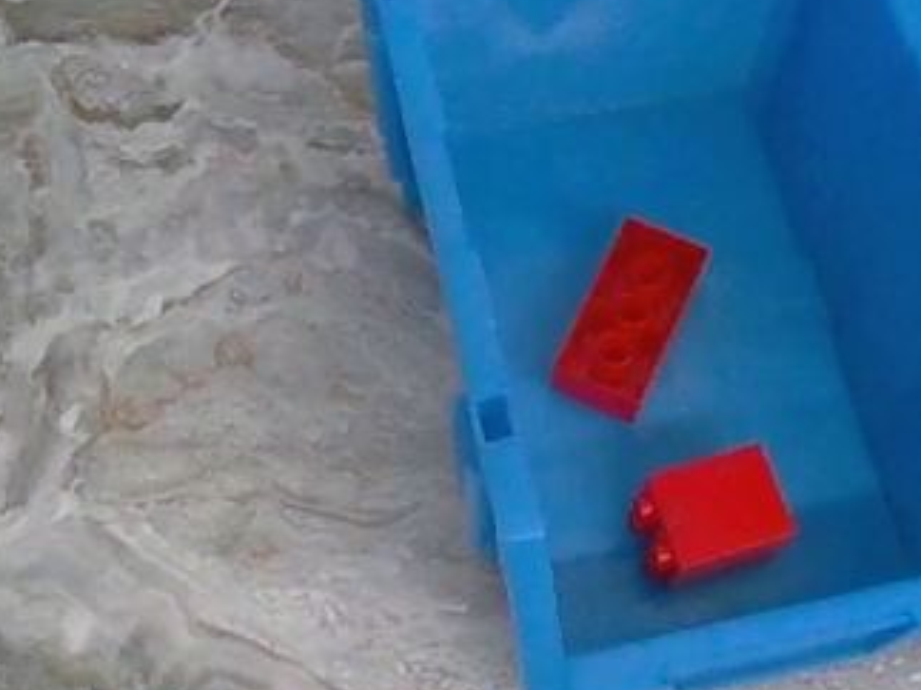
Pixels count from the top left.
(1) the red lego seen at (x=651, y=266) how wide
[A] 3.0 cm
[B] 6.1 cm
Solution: [A]
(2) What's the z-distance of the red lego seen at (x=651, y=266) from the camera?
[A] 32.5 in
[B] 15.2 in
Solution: [B]
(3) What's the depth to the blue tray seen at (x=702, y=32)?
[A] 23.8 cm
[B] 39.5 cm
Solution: [B]
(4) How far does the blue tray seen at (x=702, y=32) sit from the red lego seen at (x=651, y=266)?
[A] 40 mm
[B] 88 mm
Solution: [B]
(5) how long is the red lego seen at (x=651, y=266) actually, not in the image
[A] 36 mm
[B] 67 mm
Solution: [B]
